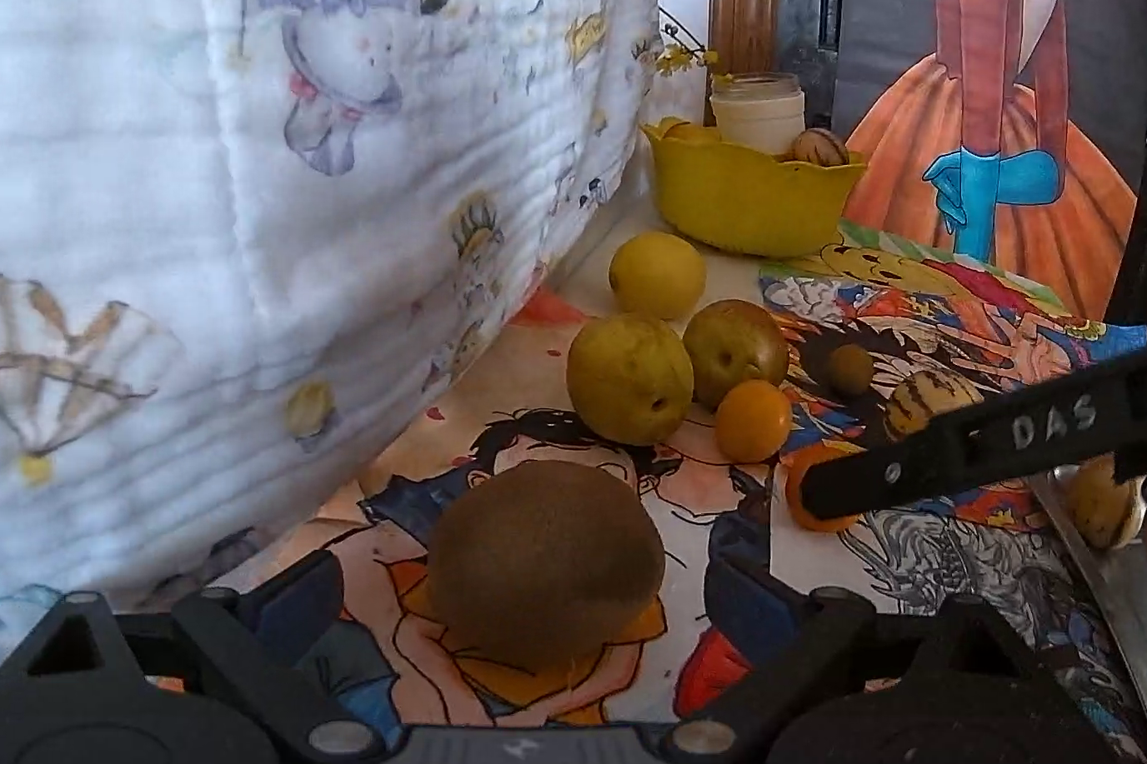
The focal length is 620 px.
**Question:** please estimate depth for the cartoon-printed cloth at pixel 227,132
Measure in cm.
**Answer:** 8.8

**Question:** Could you tell me the width of the brown kiwi-like fruit at pixel 548,557 (cm)?
**Answer:** 6.1

**Question:** Hey, which is nearer the camera, the brown kiwi-like fruit at pixel 548,557 or the striped tan fruit at pixel 923,396?
**Answer:** brown kiwi-like fruit

